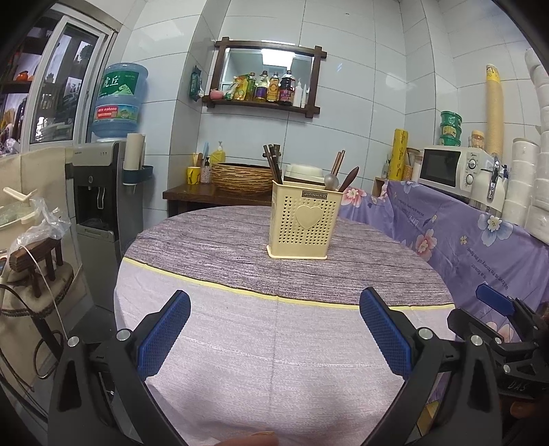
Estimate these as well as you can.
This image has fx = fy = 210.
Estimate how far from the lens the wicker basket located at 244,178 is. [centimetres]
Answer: 96.7
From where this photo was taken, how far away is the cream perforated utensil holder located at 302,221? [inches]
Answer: 16.6
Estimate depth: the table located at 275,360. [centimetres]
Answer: 20.3
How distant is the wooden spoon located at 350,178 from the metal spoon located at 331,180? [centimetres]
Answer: 5.4
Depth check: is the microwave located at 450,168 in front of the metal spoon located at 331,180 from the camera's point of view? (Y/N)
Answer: N
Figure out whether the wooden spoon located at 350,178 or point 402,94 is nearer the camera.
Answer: wooden spoon located at 350,178
